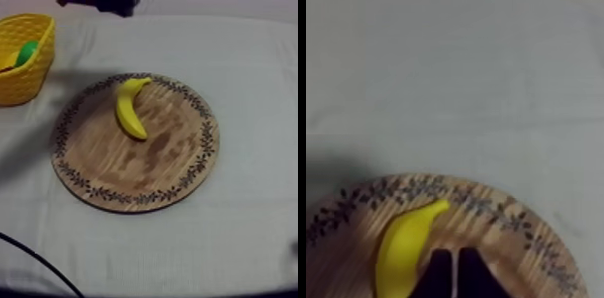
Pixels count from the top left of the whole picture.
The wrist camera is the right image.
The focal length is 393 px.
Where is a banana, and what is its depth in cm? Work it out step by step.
Position in the image: (404, 254)
Edges: (379, 244), (420, 262)
Apparent span = sqrt((420 - 379)**2 + (262 - 244)**2) = 45 px
Actual span ~ 4.2 cm
Distance = focal length * actual span / apparent span = 393 * 4.2 / 45 = 36.7 cm
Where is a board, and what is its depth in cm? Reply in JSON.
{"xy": [324, 269], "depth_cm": 34.9}
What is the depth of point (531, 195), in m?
0.405
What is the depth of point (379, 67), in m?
0.426
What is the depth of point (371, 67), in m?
0.425
